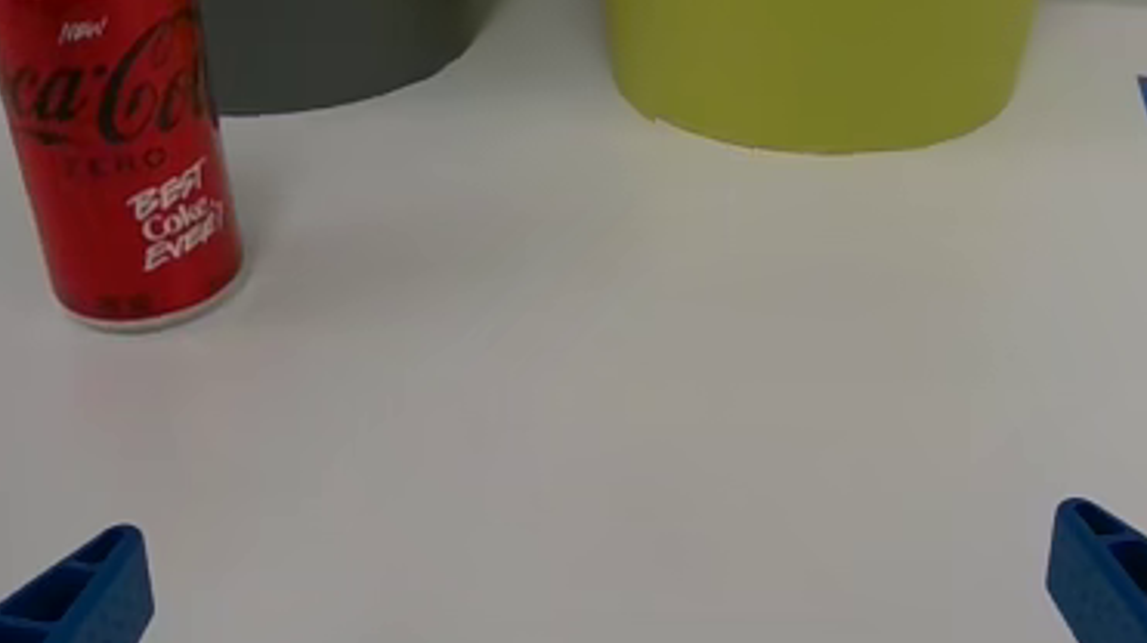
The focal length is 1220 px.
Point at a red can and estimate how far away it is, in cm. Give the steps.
Position in the image: (97, 47)
Opposite edges: (12, 141), (207, 91)
Size in the image = √((207 − 12)² + (141 − 91)²) = 201 px
Actual size ≈ 4.9 cm
Distance from the camera = focal length × actual size ÷ size in the image = 1220 × 4.9 ÷ 201 = 29.7 cm
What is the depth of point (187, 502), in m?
0.272
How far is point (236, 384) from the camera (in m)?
0.309
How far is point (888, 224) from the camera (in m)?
0.375
